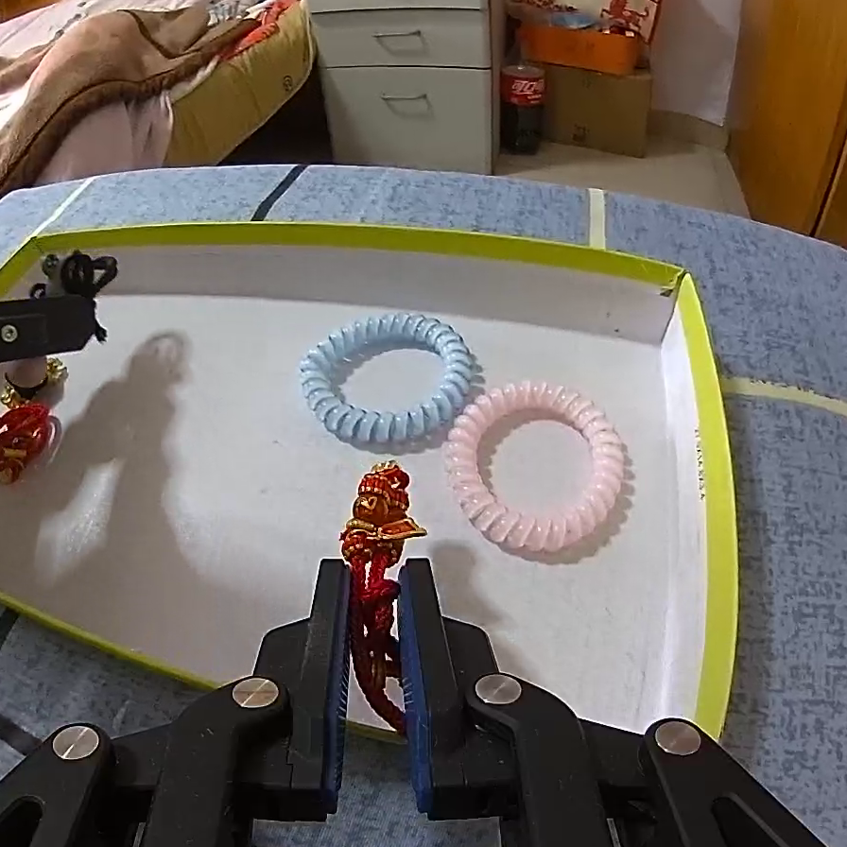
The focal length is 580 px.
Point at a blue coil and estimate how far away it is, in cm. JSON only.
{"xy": [380, 333], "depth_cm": 19.3}
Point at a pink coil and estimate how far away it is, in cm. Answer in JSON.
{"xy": [543, 533], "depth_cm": 14.2}
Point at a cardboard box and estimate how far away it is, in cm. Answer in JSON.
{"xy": [590, 111], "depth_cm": 119.4}
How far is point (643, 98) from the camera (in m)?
1.12
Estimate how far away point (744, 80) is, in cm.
100.5
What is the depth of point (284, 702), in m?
0.07
